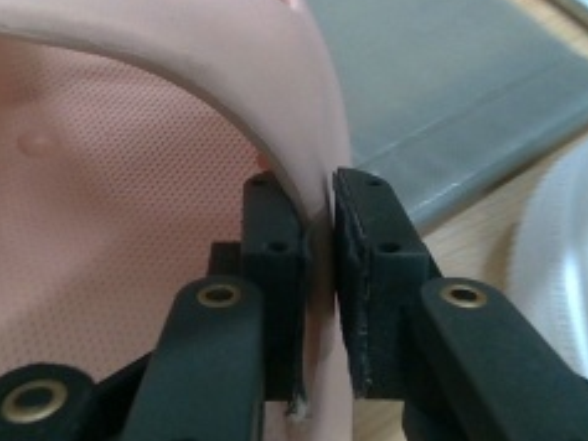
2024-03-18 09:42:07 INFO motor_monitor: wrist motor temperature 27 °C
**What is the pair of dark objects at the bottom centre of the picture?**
They are the black jaws of a gripper.

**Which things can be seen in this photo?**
Black gripper jaws, a pink item with a textured surface, a flat grey object, a whitish curved object, a wooden surface

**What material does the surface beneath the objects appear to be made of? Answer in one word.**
Wood

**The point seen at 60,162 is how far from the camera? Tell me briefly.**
Close to 15.7 cm.

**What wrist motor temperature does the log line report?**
The log line reports a wrist motor temperature of 27 °C.

